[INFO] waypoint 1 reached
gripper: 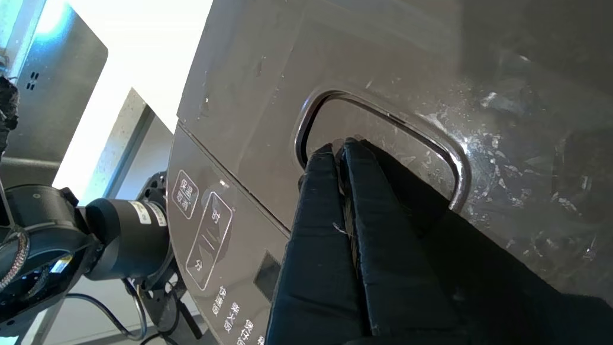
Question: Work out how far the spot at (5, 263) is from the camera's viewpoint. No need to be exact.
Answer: 32 cm

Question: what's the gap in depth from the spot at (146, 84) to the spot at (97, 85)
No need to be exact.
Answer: 10 cm

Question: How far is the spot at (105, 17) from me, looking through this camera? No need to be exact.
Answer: 66 cm

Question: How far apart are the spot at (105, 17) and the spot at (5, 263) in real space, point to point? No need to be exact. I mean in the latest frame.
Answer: 50 cm

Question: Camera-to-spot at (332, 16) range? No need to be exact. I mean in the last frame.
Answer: 16 cm

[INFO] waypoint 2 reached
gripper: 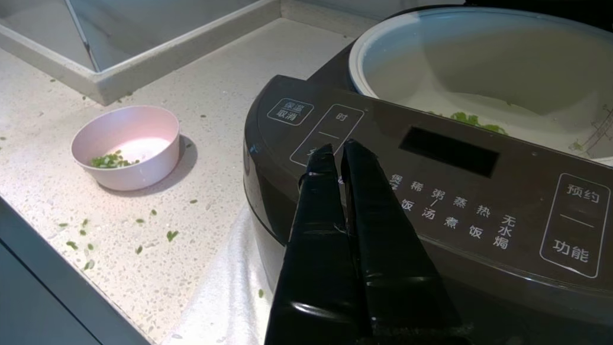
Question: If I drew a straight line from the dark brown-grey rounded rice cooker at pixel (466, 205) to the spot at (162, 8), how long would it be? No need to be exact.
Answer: 59 cm

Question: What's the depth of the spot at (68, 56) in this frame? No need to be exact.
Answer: 58 cm

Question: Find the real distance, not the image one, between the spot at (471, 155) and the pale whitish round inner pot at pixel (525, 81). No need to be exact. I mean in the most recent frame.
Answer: 27 cm

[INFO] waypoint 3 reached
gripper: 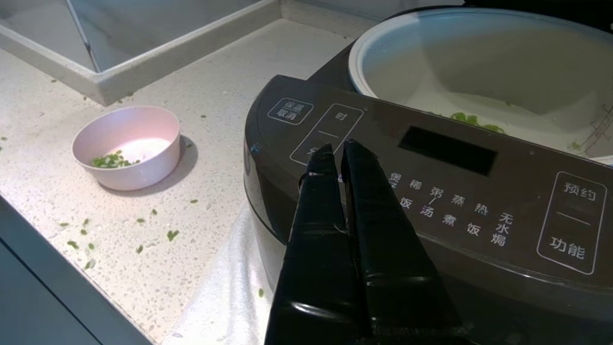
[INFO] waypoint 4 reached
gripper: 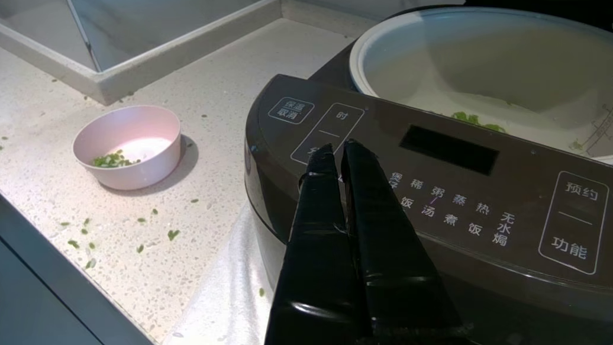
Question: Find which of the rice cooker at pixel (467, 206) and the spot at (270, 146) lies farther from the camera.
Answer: The spot at (270, 146)

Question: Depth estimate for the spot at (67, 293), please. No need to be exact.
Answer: 67 cm

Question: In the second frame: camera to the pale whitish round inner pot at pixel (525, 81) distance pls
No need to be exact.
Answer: 38 cm

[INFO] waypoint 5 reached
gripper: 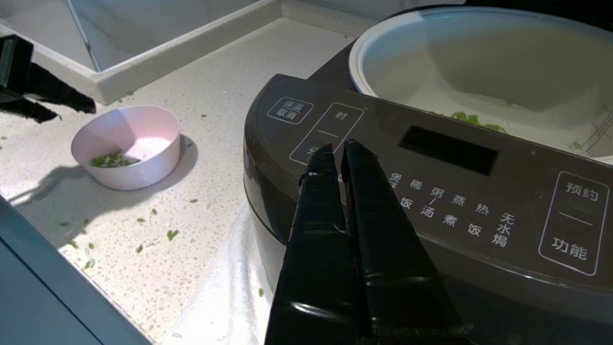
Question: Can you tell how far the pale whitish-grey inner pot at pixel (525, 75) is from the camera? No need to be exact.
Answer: 38 cm

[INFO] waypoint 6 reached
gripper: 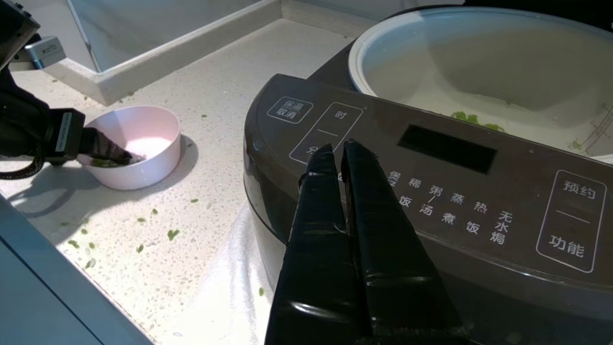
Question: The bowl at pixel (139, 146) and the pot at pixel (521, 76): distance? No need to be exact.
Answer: 45 cm

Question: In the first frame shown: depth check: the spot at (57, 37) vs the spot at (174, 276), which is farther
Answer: The spot at (57, 37)

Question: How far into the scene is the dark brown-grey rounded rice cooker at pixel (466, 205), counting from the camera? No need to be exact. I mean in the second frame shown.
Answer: 15 cm

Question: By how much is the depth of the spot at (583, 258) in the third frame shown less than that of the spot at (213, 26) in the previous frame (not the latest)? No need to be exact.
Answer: 54 cm

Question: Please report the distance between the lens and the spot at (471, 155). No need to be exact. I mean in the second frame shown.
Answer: 17 cm

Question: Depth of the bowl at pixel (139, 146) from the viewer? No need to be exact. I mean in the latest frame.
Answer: 49 cm

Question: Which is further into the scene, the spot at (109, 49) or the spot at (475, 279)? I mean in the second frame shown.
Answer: The spot at (109, 49)

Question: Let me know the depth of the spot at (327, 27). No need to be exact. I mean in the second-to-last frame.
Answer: 75 cm

